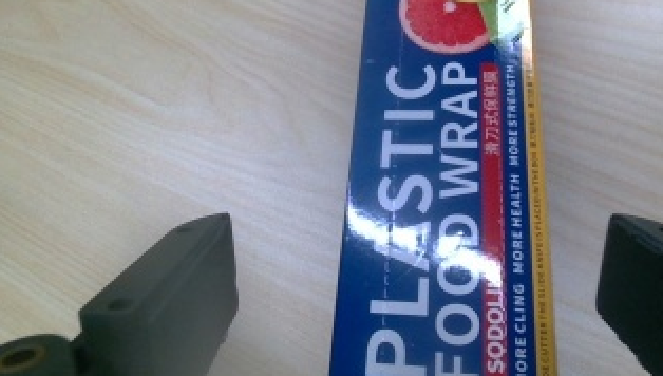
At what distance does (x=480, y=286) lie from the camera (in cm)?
10.2

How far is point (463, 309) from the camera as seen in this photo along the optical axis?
0.330 feet

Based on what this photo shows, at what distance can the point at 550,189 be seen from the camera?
166 millimetres

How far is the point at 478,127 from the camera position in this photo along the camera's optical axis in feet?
0.388

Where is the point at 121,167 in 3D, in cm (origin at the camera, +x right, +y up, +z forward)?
(-8.5, 0.8, 19.6)

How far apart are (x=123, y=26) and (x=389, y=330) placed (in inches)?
7.82

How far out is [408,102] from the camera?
12.5 cm

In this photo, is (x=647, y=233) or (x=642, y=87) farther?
(x=642, y=87)

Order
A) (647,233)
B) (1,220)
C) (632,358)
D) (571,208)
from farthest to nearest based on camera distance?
(1,220)
(571,208)
(632,358)
(647,233)

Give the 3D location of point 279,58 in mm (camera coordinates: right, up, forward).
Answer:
(-22, 57, 207)

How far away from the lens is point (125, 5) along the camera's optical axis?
233 millimetres

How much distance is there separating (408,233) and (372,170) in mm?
20

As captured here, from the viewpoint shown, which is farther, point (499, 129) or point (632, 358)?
point (632, 358)

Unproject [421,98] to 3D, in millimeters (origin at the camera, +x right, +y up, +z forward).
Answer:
(25, 25, 125)

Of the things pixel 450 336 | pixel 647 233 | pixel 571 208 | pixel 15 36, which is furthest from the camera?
pixel 15 36

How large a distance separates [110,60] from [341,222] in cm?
13.4

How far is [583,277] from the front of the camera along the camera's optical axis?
151mm

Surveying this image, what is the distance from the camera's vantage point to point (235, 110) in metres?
0.199

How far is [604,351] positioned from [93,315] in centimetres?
14.9

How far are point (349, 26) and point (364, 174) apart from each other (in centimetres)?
11.2

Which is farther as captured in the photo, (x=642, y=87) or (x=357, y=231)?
(x=642, y=87)

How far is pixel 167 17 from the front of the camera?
0.741ft

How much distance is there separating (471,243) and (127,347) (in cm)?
7.4
